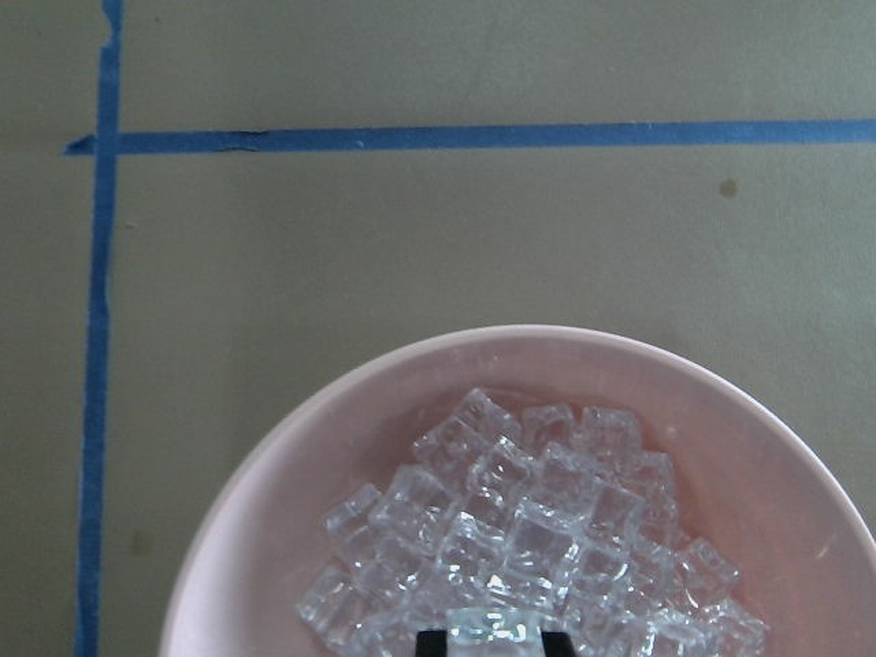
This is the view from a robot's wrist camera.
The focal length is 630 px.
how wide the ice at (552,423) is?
14 millimeters
